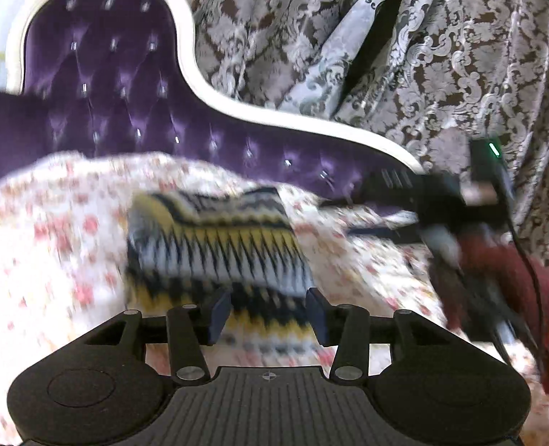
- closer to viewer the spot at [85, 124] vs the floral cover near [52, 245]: The floral cover near [52, 245].
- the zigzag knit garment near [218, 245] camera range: 26.1 cm.
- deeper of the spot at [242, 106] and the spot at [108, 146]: The spot at [242, 106].
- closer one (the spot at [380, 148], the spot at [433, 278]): The spot at [433, 278].
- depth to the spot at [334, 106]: 65.0 cm.
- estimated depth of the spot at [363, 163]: 68.7 cm.
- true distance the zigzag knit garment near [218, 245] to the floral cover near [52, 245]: 19.1 cm.
